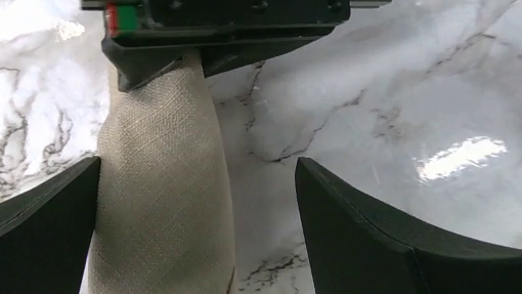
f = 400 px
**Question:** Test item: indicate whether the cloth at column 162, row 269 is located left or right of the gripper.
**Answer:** left

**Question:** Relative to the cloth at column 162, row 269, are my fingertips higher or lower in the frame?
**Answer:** higher

